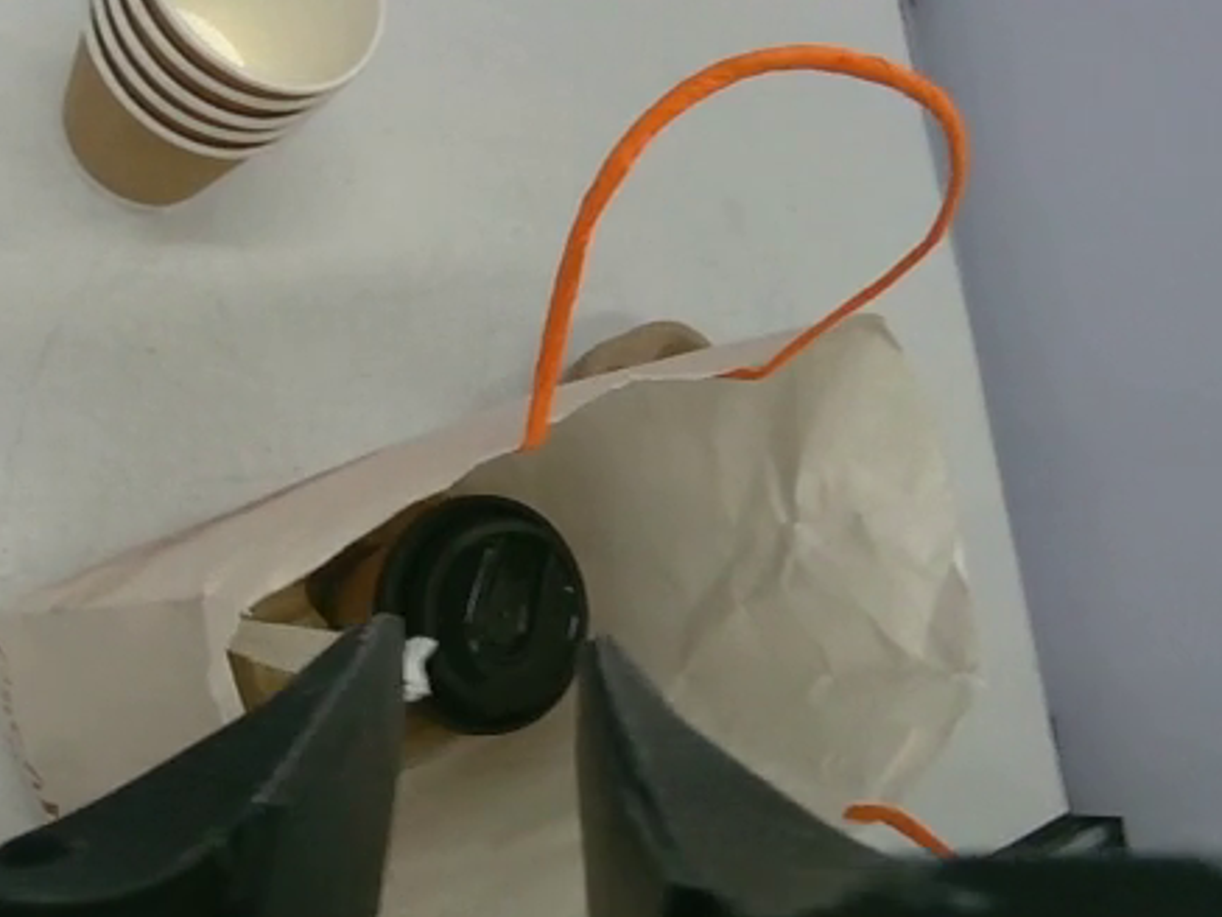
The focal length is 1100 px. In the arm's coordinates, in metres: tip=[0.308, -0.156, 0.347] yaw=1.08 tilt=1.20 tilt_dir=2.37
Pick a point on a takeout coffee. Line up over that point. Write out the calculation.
Takeout coffee: pixel (487, 610)
Going straight down, the gripper lands at: (17, 723)
Offset right in the image ≈ 0.133 m
Offset up in the image ≈ 0.043 m
Image right, in the arm's axes = (cos(yaw), sin(yaw)) = (cos(1.08), sin(1.08)) = (0.471, 0.882)
Image up, in the arm's axes = (-sin(yaw), cos(yaw)) = (-0.882, 0.471)
Move = offset right × image right + offset up × image up = 0.133 × (0.471, 0.882) + 0.043 × (-0.882, 0.471) = (0.025, 0.138) m
New position = tip + move = (0.308, -0.156) + (0.025, 0.138) = (0.333, -0.018) m
Distance to move = √(0.025² + 0.138²) = 0.140 m
Already lined up (within 0.02 m)? 0.140 ≥ 0.02, so no
